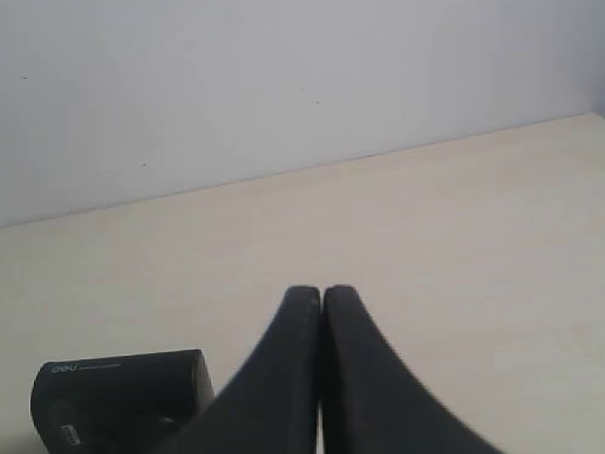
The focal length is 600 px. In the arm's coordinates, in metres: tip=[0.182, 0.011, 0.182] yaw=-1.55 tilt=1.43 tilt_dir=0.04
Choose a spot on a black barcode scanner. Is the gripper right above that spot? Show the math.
Black barcode scanner: at (103, 412)
Spot straight below the gripper: below the picture
Gap right in the picture ≈ -0.139 m
Gap up in the picture ≈ 0.130 m
Picture right, in the arm's axes = (cos(yaw), sin(yaw)) = (cos(-1.55), sin(-1.55)) = (0.021, -1.000)
Picture up, in the arm's axes = (-sin(yaw), cos(yaw)) = (1.000, 0.021)
Move = gap right × picture right + gap up × picture up = -0.139 × (0.021, -1.000) + 0.130 × (1.000, 0.021) = (0.127, 0.142) m
Target = tip + move = (0.182, 0.011) + (0.127, 0.142) = (0.309, 0.153) m
Distance to move = √(0.127² + 0.142²) = 0.191 m
Lined up (within 0.02 m)? 0.191 ≥ 0.02, so no
